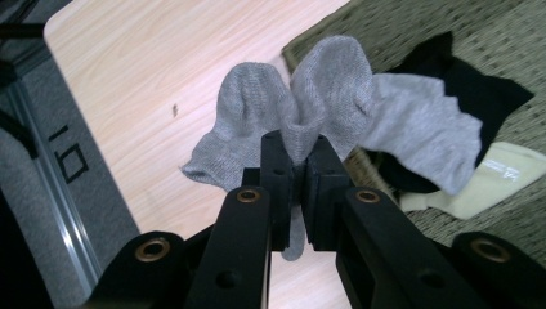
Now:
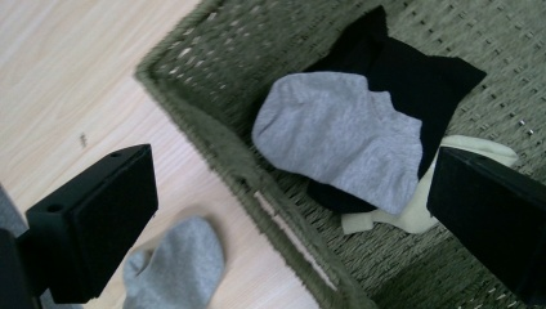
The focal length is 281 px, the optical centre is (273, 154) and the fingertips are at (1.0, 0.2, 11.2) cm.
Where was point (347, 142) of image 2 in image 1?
[422, 131]
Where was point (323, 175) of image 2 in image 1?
[402, 153]
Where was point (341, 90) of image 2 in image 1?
[421, 90]
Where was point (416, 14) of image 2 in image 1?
[477, 42]
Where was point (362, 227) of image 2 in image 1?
[418, 206]
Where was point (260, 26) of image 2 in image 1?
[361, 34]
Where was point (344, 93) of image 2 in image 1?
[423, 92]
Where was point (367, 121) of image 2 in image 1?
[440, 116]
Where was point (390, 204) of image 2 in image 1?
[450, 185]
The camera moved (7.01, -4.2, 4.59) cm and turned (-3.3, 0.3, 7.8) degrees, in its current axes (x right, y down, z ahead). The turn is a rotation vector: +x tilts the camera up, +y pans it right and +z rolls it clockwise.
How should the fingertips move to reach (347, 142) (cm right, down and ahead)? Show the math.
Match in image 1: (422, 131)
Lens distortion: small
Corrected for the turn = (422, 131) rotated by (3.3, -0.3, -7.8) degrees = (416, 95)
Disparity in x = 416 − 347 = 69 px
Pixels from centre = 416 − 273 = 143 px
Depth = (focal length × move right − pixels from centre × move ahead) / disparity = (281 × 7.01 − 143 × 4.59) / 69 = (1969.81 − 656.37) / 69 = 1313.44 / 69 = 19.0 cm
Right of the camera = (x − centre x) × depth / focal length = (347 − 273) × 19.0 / 281 = 5.0 cm
Down from the camera = (y − centre y) × depth / focal length = (142 − 154) × 19.0 / 281 = -0.8 cm
Offset = (right, down, depth) − fingertips = (5.0, -0.8, 19.0) − (1.0, 0.2, 11.2) = (4.0, -1.0, 7.8) cm
Between the fingers? no
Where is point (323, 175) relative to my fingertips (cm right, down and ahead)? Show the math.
Match in image 1: (402, 153)
Lens distortion: small
Corrected for the turn = (402, 153) rotated by (3.3, -0.3, -7.8) degrees = (398, 119)
Disparity in x = 398 − 323 = 75 px
Pixels from centre = 398 − 273 = 125 px
Depth = (focal length × move right − pixels from centre × move ahead) / disparity = (281 × 7.01 − 125 × 4.59) / 75 = (1969.81 − 573.75) / 75 = 1396.06 / 75 = 18.6 cm
Right of the camera = (x − centre x) × depth / focal length = (323 − 273) × 18.6 / 281 = 3.3 cm
Down from the camera = (y − centre y) × depth / focal length = (175 − 154) × 18.6 / 281 = 1.4 cm
Offset = (right, down, depth) − fingertips = (3.3, 1.4, 18.6) − (1.0, 0.2, 11.2) = (2.3, 1.2, 7.4) cm
Between the fingers? no
